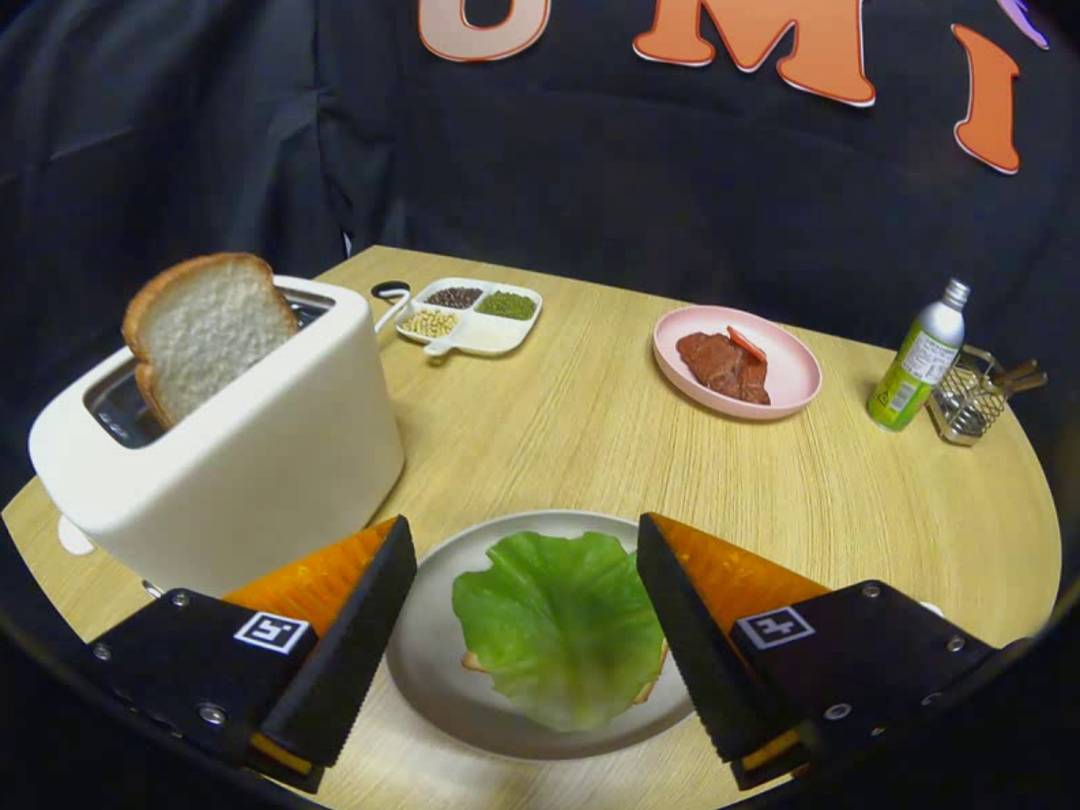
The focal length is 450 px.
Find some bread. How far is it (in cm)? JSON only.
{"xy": [210, 316], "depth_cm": 16.8}
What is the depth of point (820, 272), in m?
0.604
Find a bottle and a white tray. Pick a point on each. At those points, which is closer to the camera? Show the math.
Bottle: at (906, 381), depth ~ 34.9 cm
White tray: at (489, 334), depth ~ 50.5 cm
Comparison: 34.9 < 50.5
Closer: bottle
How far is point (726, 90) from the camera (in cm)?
51.3
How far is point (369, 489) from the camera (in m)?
0.270
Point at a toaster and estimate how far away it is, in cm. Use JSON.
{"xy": [217, 497], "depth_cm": 14.2}
